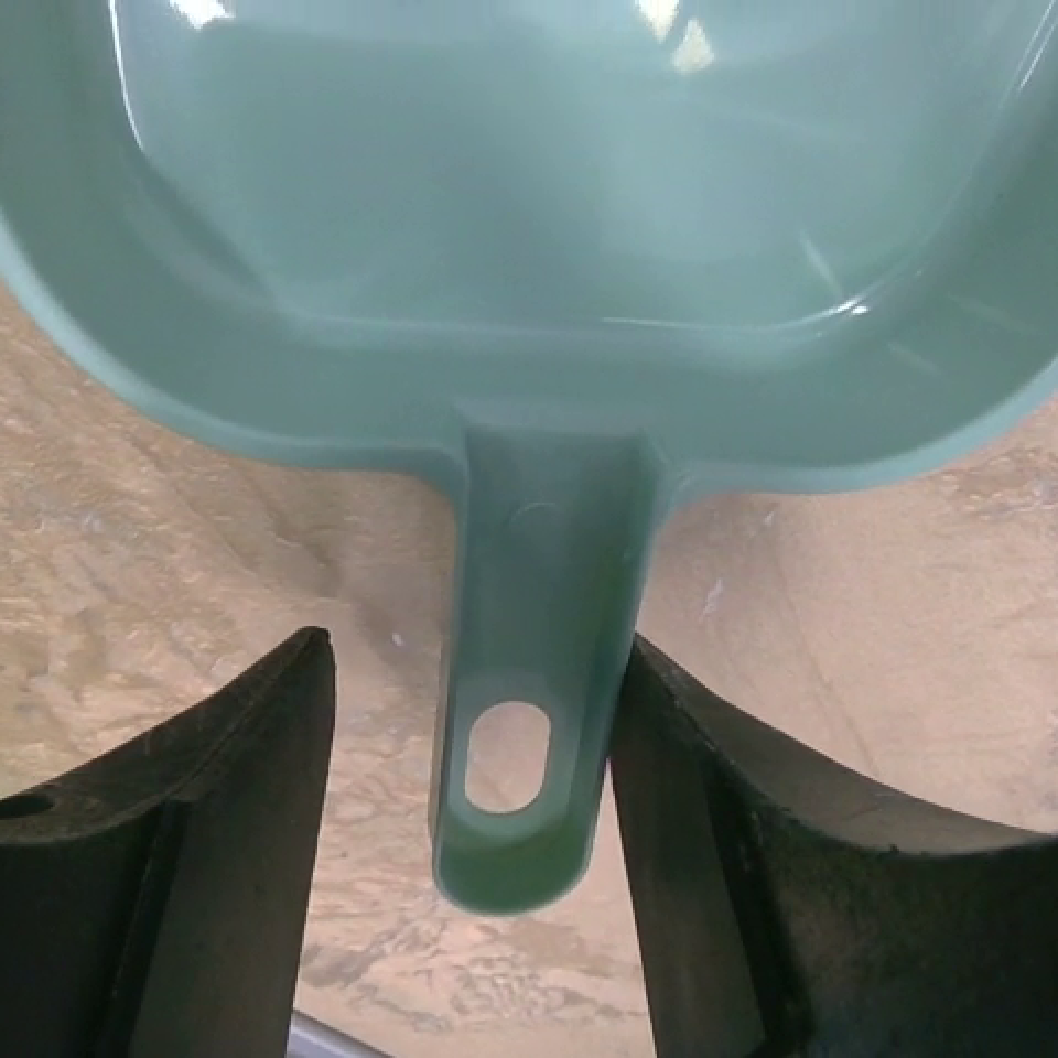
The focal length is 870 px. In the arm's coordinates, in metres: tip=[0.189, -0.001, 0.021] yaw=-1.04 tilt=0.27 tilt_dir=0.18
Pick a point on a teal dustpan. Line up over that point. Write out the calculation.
Teal dustpan: at (594, 265)
Spot straight below the gripper: (467, 646)
Gap right in the image: about 0.020 m
Gap up in the image: about 0.061 m
Image right, in the arm's axes = (cos(yaw), sin(yaw)) = (cos(-1.04), sin(-1.04)) = (0.506, -0.862)
Image up, in the arm's axes = (-sin(yaw), cos(yaw)) = (0.862, 0.506)
Move = gap right * image right + gap up * image up = 0.020 * (0.506, -0.862) + 0.061 * (0.862, 0.506) = (0.063, 0.014) m
Goal = tip + move = (0.189, -0.001) + (0.063, 0.014) = (0.252, 0.013) m
Length of the move = sqrt(0.063^2 + 0.014^2) = 0.065 m
Lined up already (within 0.02 m)? 0.065 >= 0.02, so no
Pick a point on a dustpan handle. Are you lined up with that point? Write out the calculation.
Dustpan handle: at (558, 512)
Spot straight below the gripper: (467, 646)
Gap right in the image: about 0.011 m
Gap up in the image: about 0.038 m
Image right, in the arm's axes = (cos(yaw), sin(yaw)) = (cos(-1.04), sin(-1.04)) = (0.506, -0.862)
Image up, in the arm's axes = (-sin(yaw), cos(yaw)) = (0.862, 0.506)
Move = gap right * image right + gap up * image up = 0.011 * (0.506, -0.862) + 0.038 * (0.862, 0.506) = (0.038, 0.010) m
Goal = tip + move = (0.189, -0.001) + (0.038, 0.010) = (0.227, 0.009) m
Length of the move = sqrt(0.038^2 + 0.010^2) = 0.039 m
Lined up (within 0.02 m)? 0.039 >= 0.02, so no
